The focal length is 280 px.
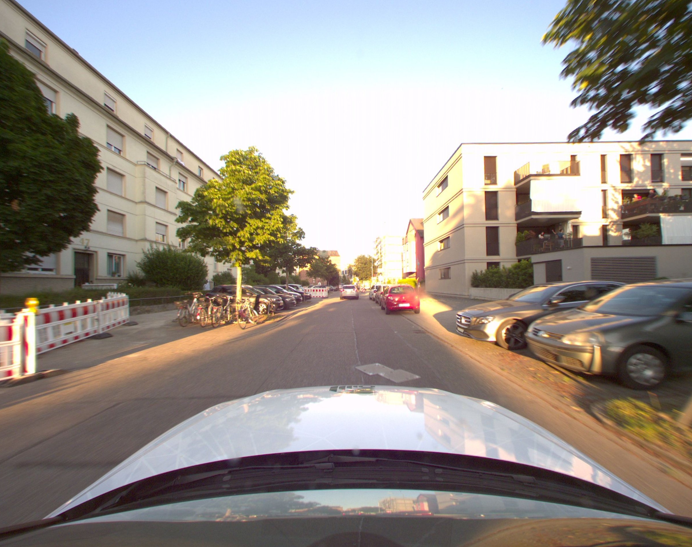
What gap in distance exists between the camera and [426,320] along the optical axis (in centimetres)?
1137

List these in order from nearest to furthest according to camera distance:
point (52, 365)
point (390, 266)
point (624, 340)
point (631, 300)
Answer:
point (624, 340), point (631, 300), point (52, 365), point (390, 266)

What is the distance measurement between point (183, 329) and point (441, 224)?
25164 mm

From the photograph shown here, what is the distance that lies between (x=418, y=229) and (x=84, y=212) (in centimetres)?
4555

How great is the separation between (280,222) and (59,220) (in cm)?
802

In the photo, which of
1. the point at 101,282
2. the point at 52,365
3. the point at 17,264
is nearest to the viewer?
the point at 52,365

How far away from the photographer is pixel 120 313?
10723mm

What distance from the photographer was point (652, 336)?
382 cm

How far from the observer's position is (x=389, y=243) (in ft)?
222

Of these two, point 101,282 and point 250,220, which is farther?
point 101,282

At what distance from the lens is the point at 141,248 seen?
22444 mm

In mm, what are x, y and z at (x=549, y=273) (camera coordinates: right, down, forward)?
(9863, 23, 13418)

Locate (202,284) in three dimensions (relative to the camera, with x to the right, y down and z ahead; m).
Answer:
(-11.75, 0.90, 23.15)

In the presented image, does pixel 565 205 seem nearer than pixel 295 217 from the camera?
No

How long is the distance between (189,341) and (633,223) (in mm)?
34273

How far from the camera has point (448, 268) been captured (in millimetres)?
27121

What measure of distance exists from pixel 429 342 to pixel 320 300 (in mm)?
21201

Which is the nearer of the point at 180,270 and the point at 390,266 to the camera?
the point at 180,270

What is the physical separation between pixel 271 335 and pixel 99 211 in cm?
949

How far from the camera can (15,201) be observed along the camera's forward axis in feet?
34.9

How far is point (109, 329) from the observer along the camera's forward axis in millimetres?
8952

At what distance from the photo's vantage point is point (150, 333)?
362 inches

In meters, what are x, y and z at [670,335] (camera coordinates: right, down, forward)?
(4.49, 0.84, 3.79)
